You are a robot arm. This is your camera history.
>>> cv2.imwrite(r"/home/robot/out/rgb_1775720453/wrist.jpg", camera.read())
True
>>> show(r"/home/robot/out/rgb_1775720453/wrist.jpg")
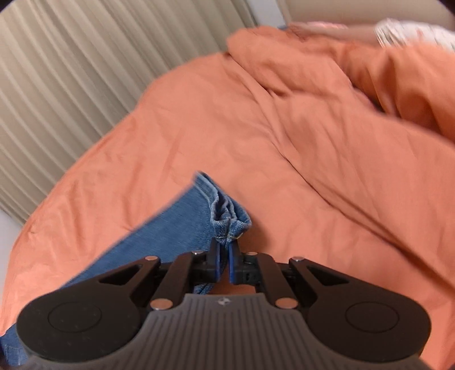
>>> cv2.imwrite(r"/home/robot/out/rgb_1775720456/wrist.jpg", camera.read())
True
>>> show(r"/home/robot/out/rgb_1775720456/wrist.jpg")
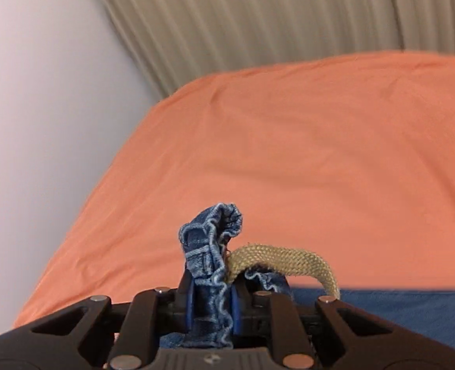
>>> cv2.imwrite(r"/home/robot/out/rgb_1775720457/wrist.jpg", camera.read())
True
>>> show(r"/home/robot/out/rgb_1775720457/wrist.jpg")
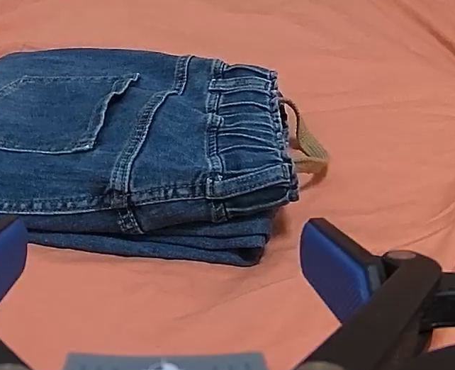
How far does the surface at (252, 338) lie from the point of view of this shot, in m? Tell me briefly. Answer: Roughly 0.362 metres.
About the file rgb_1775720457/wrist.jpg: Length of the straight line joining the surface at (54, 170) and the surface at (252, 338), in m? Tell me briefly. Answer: Close to 0.198 metres.
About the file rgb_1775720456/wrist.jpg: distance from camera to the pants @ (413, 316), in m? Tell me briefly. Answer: Estimated at 0.295 metres.
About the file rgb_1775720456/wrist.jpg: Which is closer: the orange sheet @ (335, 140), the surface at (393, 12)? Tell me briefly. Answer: Closer: the orange sheet @ (335, 140)
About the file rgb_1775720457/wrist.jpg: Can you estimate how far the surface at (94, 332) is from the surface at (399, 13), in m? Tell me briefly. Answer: roughly 0.644 metres
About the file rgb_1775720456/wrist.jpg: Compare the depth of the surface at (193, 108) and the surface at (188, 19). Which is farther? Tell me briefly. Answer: The surface at (188, 19) is deeper.
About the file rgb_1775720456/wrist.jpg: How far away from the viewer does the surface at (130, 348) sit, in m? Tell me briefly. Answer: I'd say 0.058 metres.
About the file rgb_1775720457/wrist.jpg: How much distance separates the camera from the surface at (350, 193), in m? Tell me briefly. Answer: I'd estimate 0.470 metres.
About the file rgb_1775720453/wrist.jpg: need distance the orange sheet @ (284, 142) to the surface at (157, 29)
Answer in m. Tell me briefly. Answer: That's roughly 1.267 metres.
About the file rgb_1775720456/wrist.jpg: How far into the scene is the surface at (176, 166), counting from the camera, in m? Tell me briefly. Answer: About 0.700 metres from the camera.
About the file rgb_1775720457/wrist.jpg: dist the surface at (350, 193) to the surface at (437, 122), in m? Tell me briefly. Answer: approx 0.158 metres
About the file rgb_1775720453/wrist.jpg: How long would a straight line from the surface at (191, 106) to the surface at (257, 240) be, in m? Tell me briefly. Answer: About 0.357 metres, straight-line.
